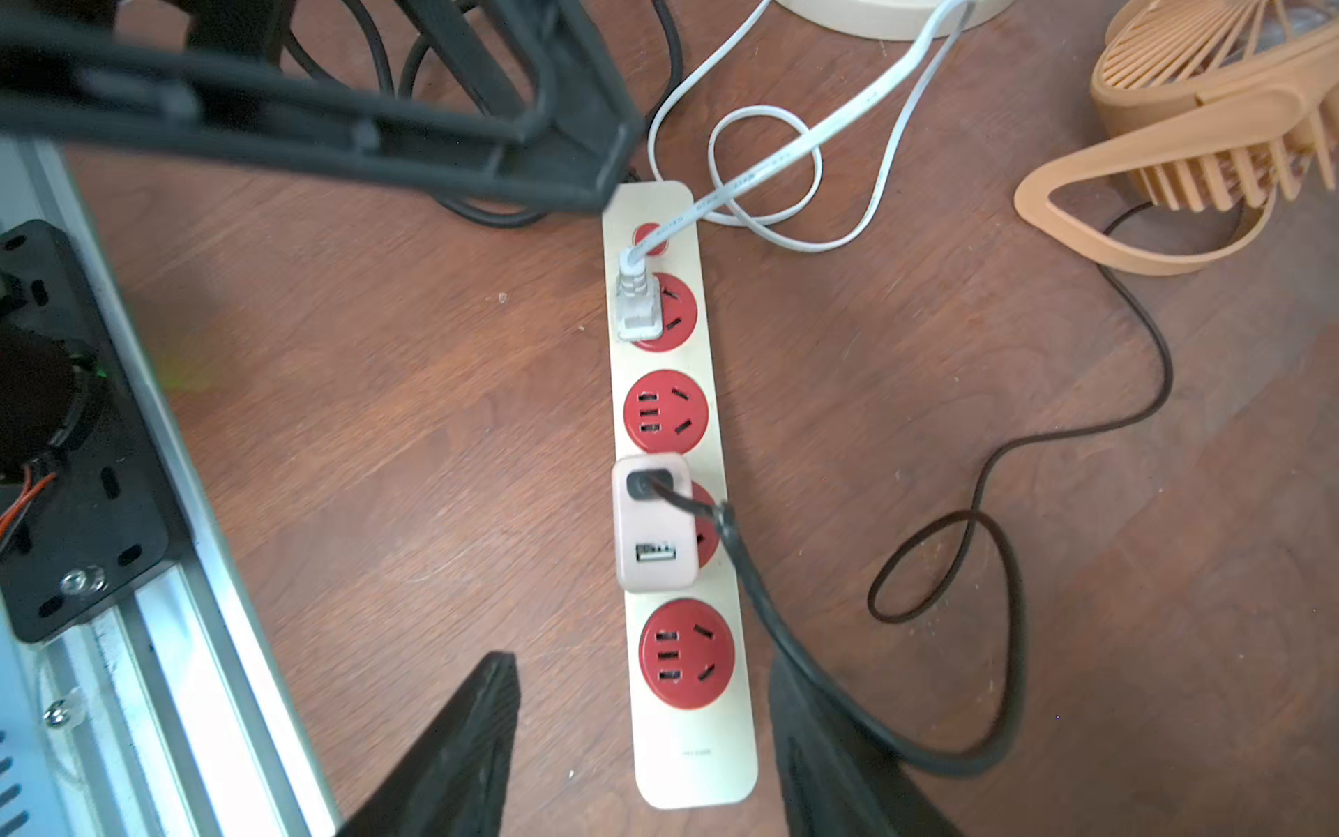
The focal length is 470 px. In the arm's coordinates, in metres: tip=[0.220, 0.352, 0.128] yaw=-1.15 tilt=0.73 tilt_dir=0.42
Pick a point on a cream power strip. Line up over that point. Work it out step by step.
Cream power strip: at (697, 768)
Going straight down, the gripper lands at: (649, 618)
Offset right in the image ≈ 0.018 m
Offset up in the image ≈ -0.048 m
Image right, in the arm's axes = (cos(yaw), sin(yaw)) = (cos(-1.15), sin(-1.15)) = (0.408, -0.913)
Image up, in the arm's axes = (-sin(yaw), cos(yaw)) = (0.913, 0.408)
Move = offset right × image right + offset up × image up = 0.018 × (0.408, -0.913) + (-0.048) × (0.913, 0.408) = (-0.036, -0.036) m
Goal = tip + move = (0.220, 0.352) + (-0.036, -0.036) = (0.184, 0.316) m
Length of the move = √((-0.036)² + (-0.036)²) = 0.051 m
Lined up to begin with (within 0.02 m)? 0.051 ≥ 0.02, so no
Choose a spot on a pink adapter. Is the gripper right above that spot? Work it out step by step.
Pink adapter: at (653, 533)
Going straight down, the gripper lands at: (649, 618)
Offset right in the image ≈ 0.001 m
Offset up in the image ≈ 0.028 m
Image right, in the arm's axes = (cos(yaw), sin(yaw)) = (cos(-1.15), sin(-1.15)) = (0.408, -0.913)
Image up, in the arm's axes = (-sin(yaw), cos(yaw)) = (0.913, 0.408)
Move = offset right × image right + offset up × image up = 0.001 × (0.408, -0.913) + 0.028 × (0.913, 0.408) = (0.026, 0.011) m
Goal = tip + move = (0.220, 0.352) + (0.026, 0.011) = (0.246, 0.363) m
Length of the move = √(0.026² + 0.011²) = 0.028 m
Lined up (within 0.02 m)? 0.028 ≥ 0.02, so no
